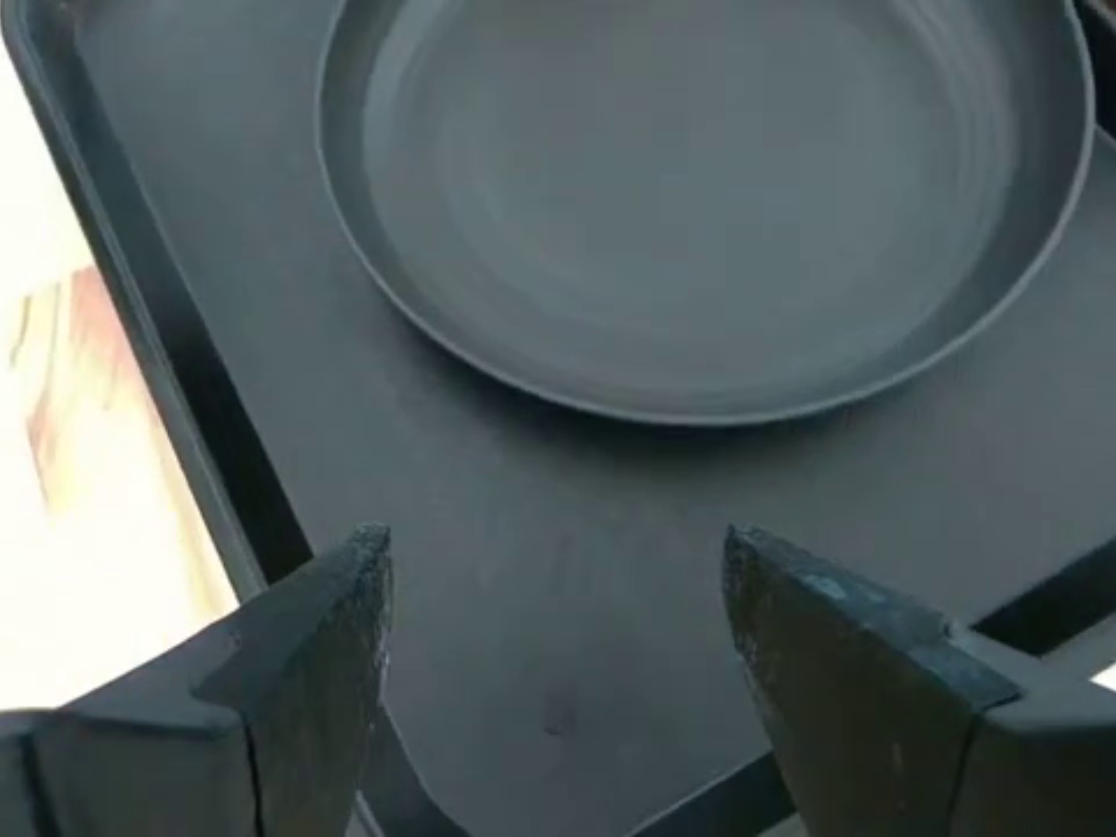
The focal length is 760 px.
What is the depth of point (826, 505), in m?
0.238
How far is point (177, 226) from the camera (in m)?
0.295
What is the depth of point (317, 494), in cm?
25.5
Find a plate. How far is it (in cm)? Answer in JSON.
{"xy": [703, 198], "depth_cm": 27.9}
